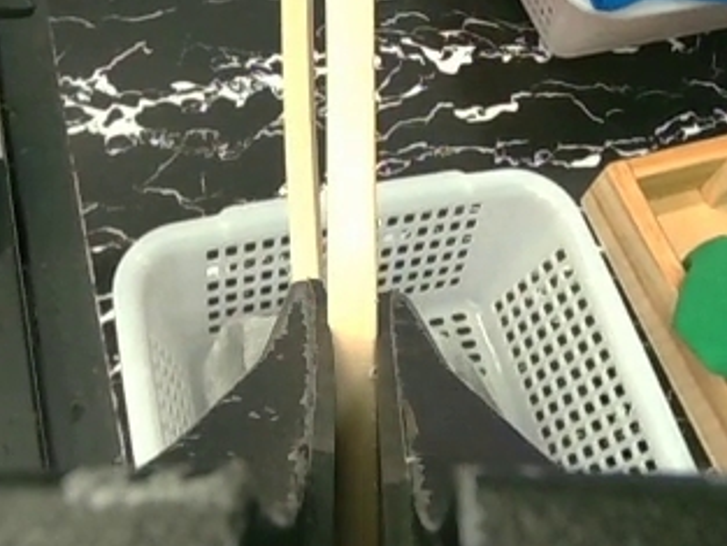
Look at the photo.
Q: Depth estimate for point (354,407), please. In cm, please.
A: Around 11.1 cm
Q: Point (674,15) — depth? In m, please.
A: Around 0.679 m
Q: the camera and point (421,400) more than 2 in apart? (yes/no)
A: Yes
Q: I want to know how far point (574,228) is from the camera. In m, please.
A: Around 0.522 m
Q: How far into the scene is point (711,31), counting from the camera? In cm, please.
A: Around 75.4 cm
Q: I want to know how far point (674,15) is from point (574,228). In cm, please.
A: Around 26.1 cm
